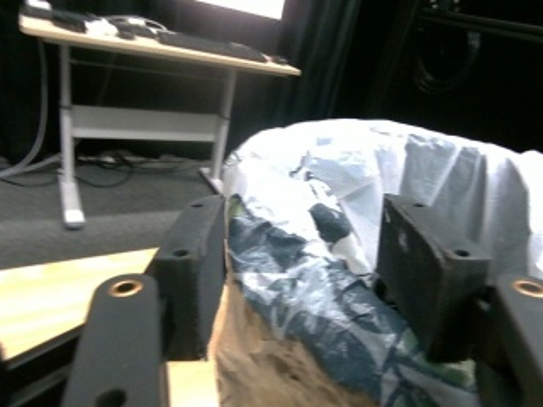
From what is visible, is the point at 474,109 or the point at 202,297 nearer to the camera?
the point at 202,297

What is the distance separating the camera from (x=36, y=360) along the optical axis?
0.061 metres

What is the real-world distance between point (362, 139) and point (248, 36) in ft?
5.780

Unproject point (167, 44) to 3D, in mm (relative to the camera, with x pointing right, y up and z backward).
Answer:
(-385, 586, -1352)

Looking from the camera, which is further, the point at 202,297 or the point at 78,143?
the point at 78,143

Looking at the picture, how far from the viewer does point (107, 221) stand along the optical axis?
1544mm

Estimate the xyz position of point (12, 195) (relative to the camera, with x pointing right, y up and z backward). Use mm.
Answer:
(-1104, 33, -1548)

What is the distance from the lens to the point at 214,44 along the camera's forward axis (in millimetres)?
1526

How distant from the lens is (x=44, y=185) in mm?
1658

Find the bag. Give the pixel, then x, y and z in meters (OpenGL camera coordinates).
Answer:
(306, 255), at (0.008, -0.012, -0.085)

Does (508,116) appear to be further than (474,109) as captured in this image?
No

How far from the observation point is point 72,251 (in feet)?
4.394

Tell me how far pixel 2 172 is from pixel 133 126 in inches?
24.29

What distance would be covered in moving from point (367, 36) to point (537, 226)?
1284 millimetres

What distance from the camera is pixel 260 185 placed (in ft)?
0.343

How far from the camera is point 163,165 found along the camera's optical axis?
211.0 centimetres

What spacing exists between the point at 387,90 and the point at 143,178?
1270 millimetres

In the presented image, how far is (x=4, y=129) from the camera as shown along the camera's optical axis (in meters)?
1.674
